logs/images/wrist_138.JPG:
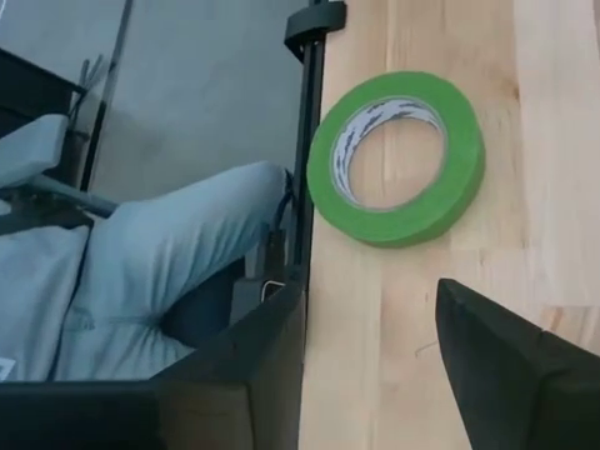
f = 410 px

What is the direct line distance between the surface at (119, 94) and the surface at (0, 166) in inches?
About 61.1 in apart.
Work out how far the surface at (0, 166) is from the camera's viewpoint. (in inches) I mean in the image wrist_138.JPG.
The surface at (0, 166) sits about 30.8 in away.
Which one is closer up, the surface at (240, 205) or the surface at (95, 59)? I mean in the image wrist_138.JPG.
The closer one is the surface at (240, 205).
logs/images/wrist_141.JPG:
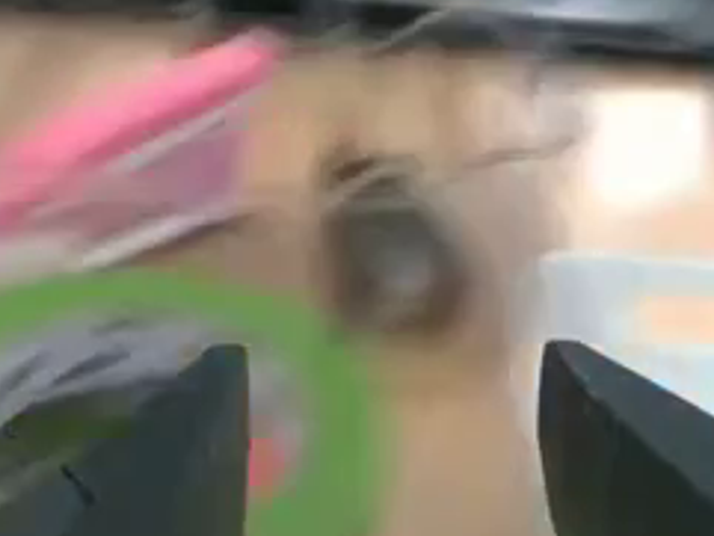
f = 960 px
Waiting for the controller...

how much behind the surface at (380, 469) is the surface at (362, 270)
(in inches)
The surface at (362, 270) sits 7.4 in further back.
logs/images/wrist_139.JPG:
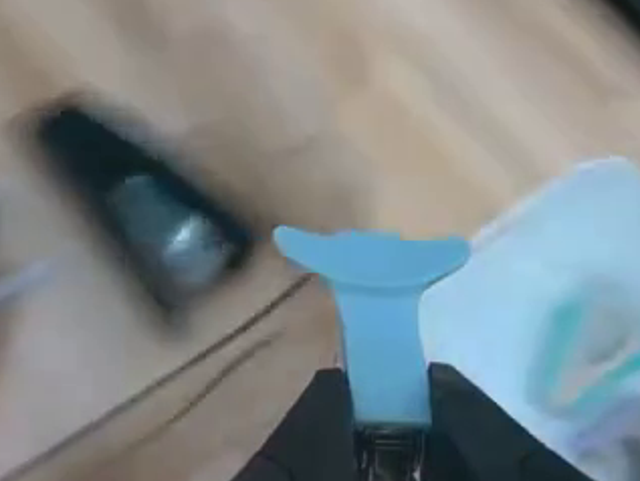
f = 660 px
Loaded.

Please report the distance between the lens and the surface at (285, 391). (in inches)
11.7 in.
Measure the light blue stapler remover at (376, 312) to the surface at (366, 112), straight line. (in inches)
10.5 in or so.
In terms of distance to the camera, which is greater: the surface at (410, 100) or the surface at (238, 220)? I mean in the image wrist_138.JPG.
My answer is the surface at (238, 220).
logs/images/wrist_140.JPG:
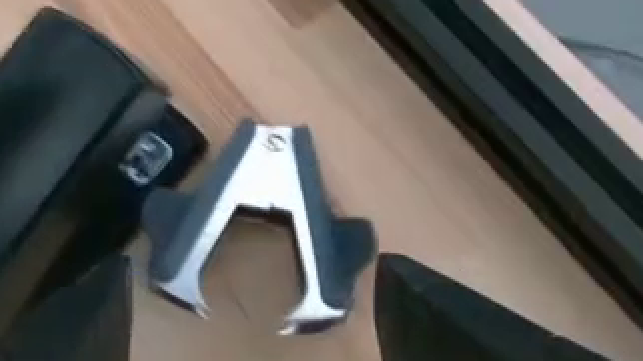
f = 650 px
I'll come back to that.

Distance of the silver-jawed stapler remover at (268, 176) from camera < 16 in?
yes
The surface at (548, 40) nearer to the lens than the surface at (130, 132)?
no
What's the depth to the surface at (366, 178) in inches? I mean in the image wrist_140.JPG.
Approximately 7.2 in.
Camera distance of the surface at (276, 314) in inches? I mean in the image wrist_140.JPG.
The surface at (276, 314) sits about 6.6 in away.
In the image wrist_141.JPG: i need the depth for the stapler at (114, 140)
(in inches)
Maybe 15.1 in.
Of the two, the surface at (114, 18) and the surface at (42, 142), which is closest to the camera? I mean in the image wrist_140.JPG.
Pretty sure it's the surface at (42, 142).
